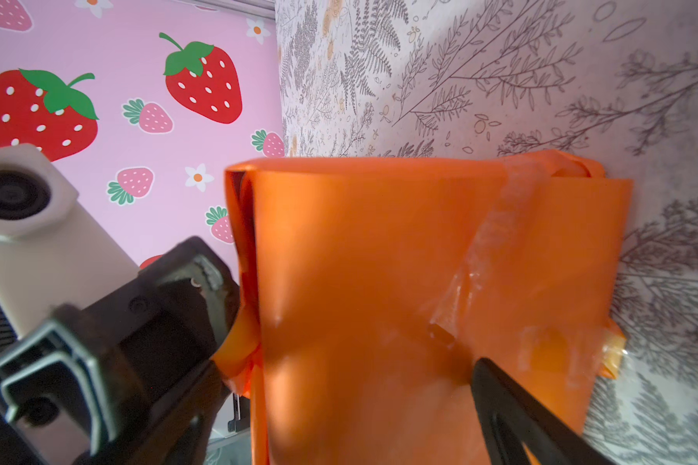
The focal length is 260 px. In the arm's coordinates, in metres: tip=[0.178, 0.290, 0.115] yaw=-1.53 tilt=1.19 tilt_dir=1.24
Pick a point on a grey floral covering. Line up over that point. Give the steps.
Grey floral covering: at (479, 80)
Where the gripper would land: (534, 323)
Error right in the picture: about -0.039 m
Error up in the picture: about 0.126 m
Picture right, in the arm's axes = (cos(yaw), sin(yaw)) = (cos(-1.53), sin(-1.53)) = (0.041, -0.999)
Picture up, in the arm's axes = (-sin(yaw), cos(yaw)) = (0.999, 0.041)
Move = error right * picture right + error up * picture up = -0.039 * (0.041, -0.999) + 0.126 * (0.999, 0.041) = (0.124, 0.044) m
New position = tip + move = (0.178, 0.290) + (0.124, 0.044) = (0.302, 0.334) m
Distance to move = sqrt(0.124^2 + 0.044^2) = 0.132 m
Lined up to begin with (within 0.02 m)? 0.132 >= 0.02, so no
